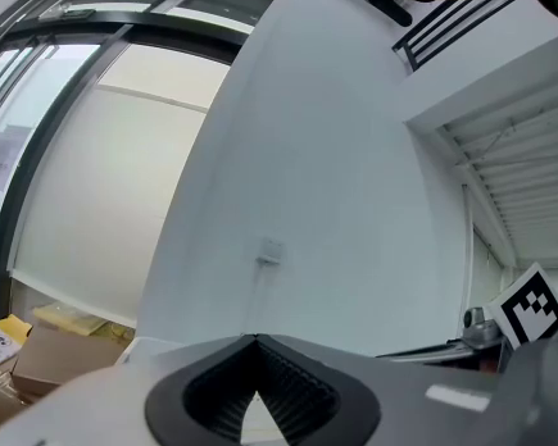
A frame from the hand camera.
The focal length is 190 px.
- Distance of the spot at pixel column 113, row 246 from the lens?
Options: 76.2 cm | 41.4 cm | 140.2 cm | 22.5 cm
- 76.2 cm
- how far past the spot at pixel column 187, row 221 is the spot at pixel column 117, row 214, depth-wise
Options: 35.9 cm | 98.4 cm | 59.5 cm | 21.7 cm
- 21.7 cm
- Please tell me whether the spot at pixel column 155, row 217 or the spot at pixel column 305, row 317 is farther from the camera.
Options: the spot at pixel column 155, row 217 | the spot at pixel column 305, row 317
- the spot at pixel column 155, row 217
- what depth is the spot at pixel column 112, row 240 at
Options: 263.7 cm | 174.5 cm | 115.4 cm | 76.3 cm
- 76.3 cm
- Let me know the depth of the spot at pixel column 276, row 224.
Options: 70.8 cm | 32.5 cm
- 70.8 cm
